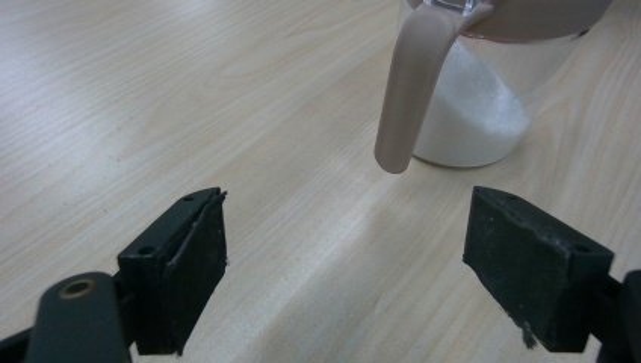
Comparing the spot at (221,183) with the spot at (298,108), the nearer to the camera is the spot at (221,183).
The estimated depth of the jar at (473,114) from the camera is 16.0 centimetres.
Measured in 3D, the distance from the jar at (473,114) to the spot at (298,108) is 10.7 centimetres.
A string stretched from the spot at (623,153) to the spot at (241,74) would measure 24.6 centimetres.
The actual distance between the spot at (221,183) and the spot at (508,97) is close to 15.1 centimetres.
The 3D distance between the spot at (566,130) and the spot at (390,183) comes to 11.8 centimetres.
Of the spot at (241,74) and the spot at (623,153), the one farther from the camera is the spot at (241,74).
Comparing the spot at (390,183) and the spot at (508,97), the smaller distance from the camera belongs to the spot at (508,97).
